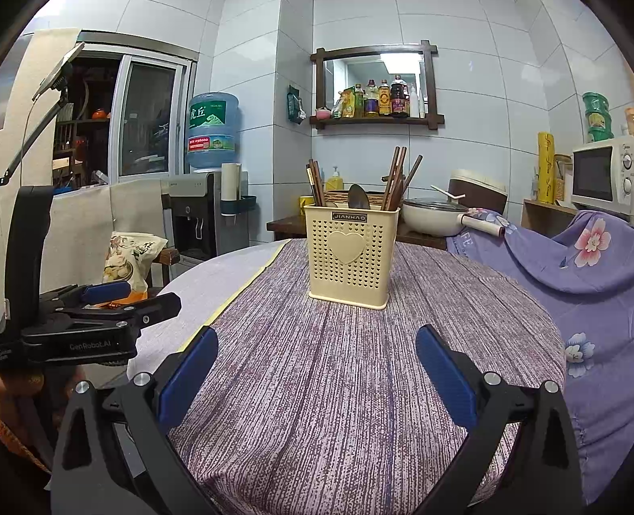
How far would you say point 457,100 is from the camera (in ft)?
3.227

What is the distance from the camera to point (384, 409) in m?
0.191

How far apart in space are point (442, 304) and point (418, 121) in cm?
109.8

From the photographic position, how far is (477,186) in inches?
35.03

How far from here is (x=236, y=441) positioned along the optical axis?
0.154m

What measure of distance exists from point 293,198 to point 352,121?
552 mm

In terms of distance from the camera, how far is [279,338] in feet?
1.010

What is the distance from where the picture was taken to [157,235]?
1086mm

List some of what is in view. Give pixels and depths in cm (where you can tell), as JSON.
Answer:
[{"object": "floral purple cloth", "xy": [588, 269]}, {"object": "dark spoon", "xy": [358, 197], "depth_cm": 39.6}]

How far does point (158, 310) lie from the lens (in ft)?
0.472

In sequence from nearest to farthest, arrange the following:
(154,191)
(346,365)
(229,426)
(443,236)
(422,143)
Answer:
(229,426) → (346,365) → (443,236) → (154,191) → (422,143)

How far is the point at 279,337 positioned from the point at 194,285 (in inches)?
9.88

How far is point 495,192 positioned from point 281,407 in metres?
1.153

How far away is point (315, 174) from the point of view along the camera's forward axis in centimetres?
41.8

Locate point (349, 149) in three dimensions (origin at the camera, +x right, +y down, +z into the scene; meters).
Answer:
(0.191, -0.628, 1.334)

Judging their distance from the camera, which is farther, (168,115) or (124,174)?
(168,115)

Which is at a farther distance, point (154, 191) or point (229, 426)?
point (154, 191)

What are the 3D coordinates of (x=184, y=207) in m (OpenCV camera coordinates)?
(-0.640, -0.241, 1.059)
